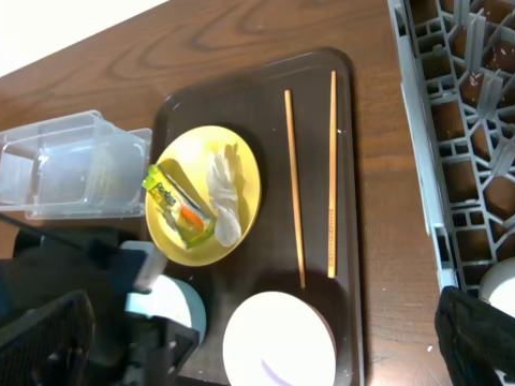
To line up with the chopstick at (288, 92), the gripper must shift right.
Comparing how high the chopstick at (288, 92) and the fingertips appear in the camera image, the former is higher.
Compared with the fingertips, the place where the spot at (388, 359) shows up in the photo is lower.
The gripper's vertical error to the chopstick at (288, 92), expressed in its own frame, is 0.1 inches up.
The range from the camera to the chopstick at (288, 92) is 17.2 inches.
